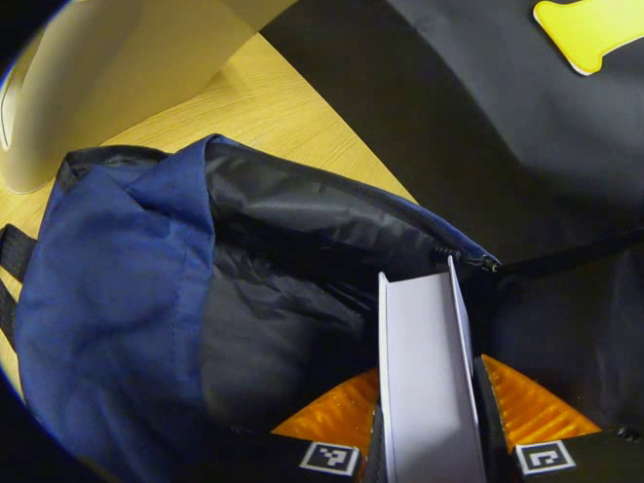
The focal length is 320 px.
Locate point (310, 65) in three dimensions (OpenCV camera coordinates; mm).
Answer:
(-43, -294, 401)

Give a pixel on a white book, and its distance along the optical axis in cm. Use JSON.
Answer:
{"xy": [427, 392], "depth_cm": 10.1}

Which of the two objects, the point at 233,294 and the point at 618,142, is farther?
the point at 618,142

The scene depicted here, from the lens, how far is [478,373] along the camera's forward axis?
0.106m

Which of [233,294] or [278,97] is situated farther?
[278,97]

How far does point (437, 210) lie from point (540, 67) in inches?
12.21

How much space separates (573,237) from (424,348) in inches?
17.93

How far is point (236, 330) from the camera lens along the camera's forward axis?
0.184 m

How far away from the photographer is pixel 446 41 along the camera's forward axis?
30.8 centimetres

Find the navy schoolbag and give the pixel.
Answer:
(115, 314)

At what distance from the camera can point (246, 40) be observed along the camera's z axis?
216 mm

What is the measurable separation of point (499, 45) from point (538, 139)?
0.553 ft

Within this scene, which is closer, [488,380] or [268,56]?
[488,380]

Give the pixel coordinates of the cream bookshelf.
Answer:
(134, 42)

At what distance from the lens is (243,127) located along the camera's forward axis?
287 mm

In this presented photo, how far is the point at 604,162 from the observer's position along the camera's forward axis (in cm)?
29.2

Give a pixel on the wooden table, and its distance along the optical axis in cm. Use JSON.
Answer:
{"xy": [261, 109], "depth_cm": 32.0}

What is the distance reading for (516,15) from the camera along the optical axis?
0.249 meters

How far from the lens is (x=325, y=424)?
9.3cm

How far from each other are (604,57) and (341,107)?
1.351ft

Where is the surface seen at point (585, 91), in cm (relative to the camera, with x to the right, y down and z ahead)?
(33.9, -25.3, 26.4)

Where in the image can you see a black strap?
[5,257]
